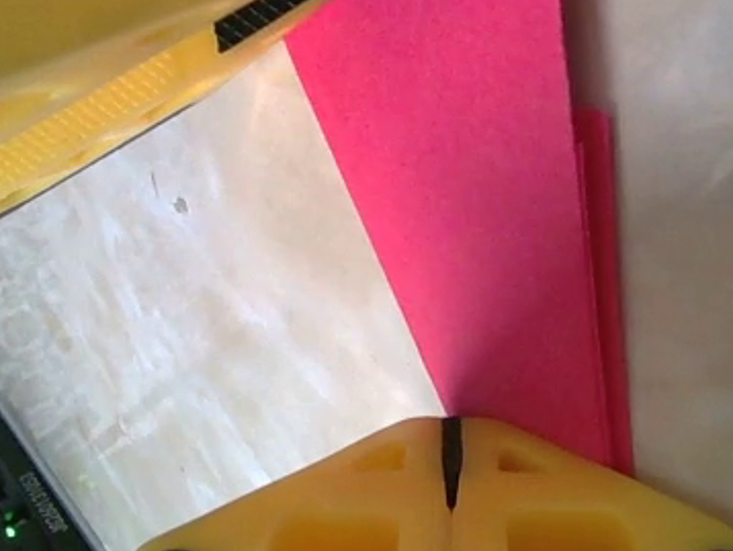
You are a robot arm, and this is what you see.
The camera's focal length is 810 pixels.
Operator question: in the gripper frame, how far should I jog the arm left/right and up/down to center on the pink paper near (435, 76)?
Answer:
0.002 m left / 0.045 m up.
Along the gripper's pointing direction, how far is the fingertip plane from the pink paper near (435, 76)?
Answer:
0.005 m.
